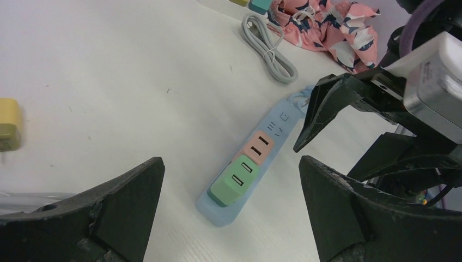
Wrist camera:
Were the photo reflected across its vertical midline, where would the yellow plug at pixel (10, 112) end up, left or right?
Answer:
right
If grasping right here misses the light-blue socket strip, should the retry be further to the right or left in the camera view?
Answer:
right
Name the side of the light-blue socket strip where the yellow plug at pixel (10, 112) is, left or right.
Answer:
left
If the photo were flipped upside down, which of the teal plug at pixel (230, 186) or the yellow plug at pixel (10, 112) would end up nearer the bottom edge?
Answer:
the yellow plug
